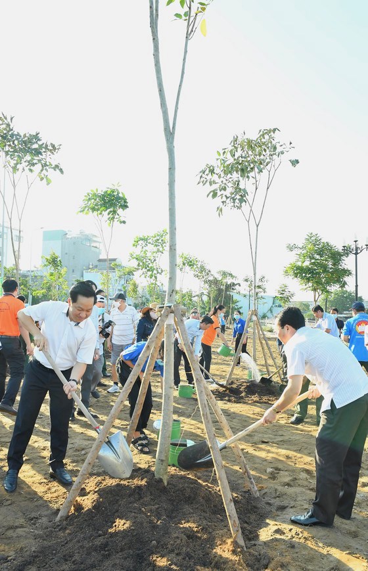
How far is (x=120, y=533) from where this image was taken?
110 inches

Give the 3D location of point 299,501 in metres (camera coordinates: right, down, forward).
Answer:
(0.98, 1.83, 3.60)

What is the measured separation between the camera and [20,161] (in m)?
11.1

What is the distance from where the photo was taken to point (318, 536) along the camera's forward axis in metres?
2.98

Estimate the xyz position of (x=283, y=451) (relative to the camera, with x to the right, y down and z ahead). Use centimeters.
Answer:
(117, 196, 500)

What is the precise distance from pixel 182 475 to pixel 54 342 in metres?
1.61

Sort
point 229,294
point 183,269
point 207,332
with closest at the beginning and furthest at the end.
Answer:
1. point 207,332
2. point 183,269
3. point 229,294

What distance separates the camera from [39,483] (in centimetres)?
390

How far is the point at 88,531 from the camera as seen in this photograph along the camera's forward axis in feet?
9.52

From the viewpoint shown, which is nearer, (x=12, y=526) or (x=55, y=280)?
(x=12, y=526)

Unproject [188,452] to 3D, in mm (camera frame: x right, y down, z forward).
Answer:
(42, 1424, 3619)

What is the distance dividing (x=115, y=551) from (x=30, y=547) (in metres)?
0.60

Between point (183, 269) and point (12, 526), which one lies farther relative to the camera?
point (183, 269)

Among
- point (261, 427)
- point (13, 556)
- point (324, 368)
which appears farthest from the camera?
point (261, 427)

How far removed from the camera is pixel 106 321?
8188 millimetres

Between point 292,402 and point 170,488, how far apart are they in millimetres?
1215

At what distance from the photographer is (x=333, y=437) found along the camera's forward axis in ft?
10.3

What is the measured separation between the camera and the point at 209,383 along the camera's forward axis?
31.1 ft

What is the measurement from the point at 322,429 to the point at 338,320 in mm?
14083

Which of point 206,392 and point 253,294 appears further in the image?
point 253,294

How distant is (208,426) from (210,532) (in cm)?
68

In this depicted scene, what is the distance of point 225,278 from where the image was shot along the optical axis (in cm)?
4225

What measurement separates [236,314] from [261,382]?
5934 mm
